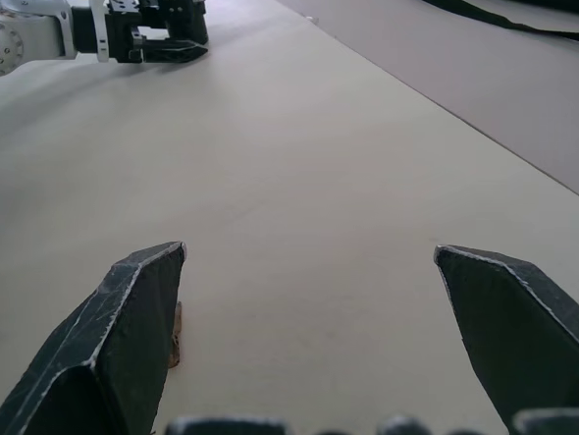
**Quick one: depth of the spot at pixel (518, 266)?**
The spot at pixel (518, 266) is at a depth of 73 mm.

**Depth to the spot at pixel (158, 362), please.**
Looking through the camera, the spot at pixel (158, 362) is about 79 mm away.

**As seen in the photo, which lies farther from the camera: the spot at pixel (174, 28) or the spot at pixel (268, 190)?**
Ranking the spot at pixel (174, 28) and the spot at pixel (268, 190) by depth, the farther comes out as the spot at pixel (174, 28).

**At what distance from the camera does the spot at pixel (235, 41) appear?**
Relative to the camera, the spot at pixel (235, 41) sits at a depth of 489 mm.

